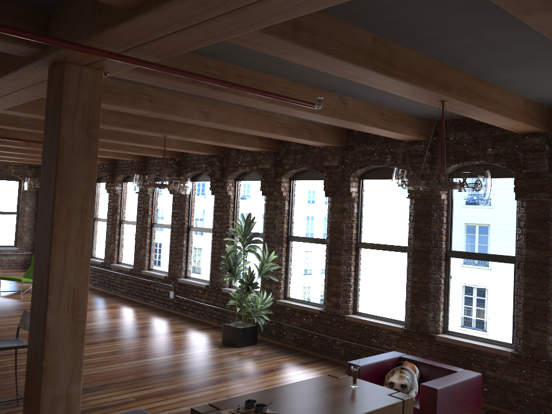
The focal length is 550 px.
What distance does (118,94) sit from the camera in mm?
5658

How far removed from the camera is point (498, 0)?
2455 mm

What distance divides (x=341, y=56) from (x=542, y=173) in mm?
3512

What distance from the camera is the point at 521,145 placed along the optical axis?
6.02m

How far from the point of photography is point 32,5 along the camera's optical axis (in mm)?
3601

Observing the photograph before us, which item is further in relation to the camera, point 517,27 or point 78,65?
point 78,65

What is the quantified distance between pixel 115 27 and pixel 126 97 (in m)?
2.79

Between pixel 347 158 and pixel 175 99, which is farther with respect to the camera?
pixel 347 158

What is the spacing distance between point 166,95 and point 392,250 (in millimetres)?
3737

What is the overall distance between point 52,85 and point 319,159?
5070mm

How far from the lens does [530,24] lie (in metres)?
2.73

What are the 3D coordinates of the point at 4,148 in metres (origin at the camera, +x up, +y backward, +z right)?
(1.26, -11.81, -5.77)

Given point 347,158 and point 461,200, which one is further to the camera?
point 347,158

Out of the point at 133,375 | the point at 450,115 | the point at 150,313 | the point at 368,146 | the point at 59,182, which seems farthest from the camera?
the point at 150,313

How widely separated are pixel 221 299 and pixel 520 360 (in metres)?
5.46

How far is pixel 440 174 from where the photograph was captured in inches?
167

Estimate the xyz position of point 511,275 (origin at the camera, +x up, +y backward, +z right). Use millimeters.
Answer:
(-796, -6438, 2752)

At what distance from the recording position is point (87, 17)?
10.7 feet

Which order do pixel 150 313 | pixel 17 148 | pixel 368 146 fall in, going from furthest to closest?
pixel 17 148 → pixel 150 313 → pixel 368 146

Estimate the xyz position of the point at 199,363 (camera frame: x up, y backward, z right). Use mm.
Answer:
(-2140, -7701, -1051)

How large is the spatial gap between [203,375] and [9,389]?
87.1 inches

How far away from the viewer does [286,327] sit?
8904mm

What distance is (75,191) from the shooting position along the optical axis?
3.90 meters
